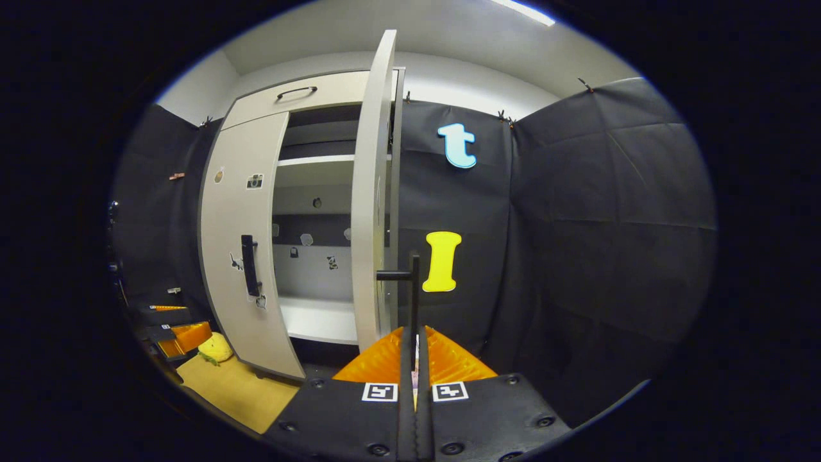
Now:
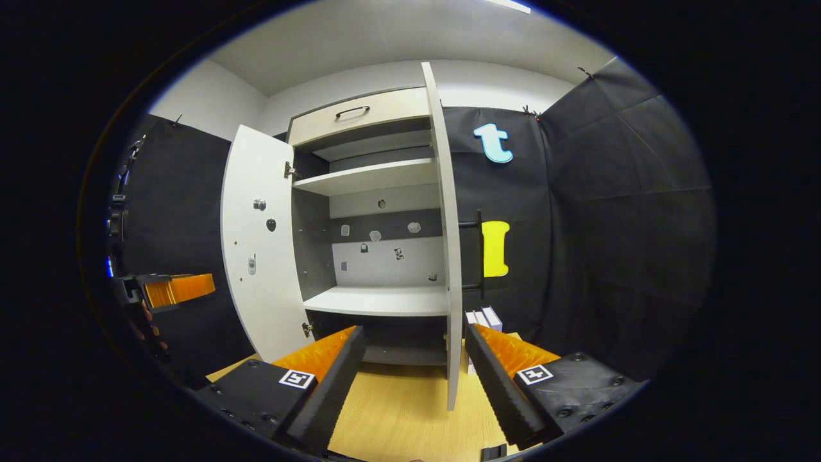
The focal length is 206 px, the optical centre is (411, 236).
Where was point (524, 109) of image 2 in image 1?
[500, 114]
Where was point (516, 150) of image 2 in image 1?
[481, 156]
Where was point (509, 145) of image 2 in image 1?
[475, 149]
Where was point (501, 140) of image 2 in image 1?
[467, 143]
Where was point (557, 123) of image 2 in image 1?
[532, 133]
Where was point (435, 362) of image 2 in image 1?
hidden
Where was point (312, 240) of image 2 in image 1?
hidden
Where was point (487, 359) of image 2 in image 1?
on the gripper
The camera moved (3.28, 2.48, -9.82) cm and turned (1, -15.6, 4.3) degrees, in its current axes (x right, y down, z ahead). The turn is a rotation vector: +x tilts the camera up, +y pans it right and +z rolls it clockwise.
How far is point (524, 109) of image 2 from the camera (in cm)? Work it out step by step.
In image 1: (500, 114)
Lens distortion: too large to triangulate
Estimated depth ≈ 96.5 cm
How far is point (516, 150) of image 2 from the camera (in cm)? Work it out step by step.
In image 1: (481, 156)
Lens distortion: too large to triangulate
Estimated depth ≈ 98.8 cm
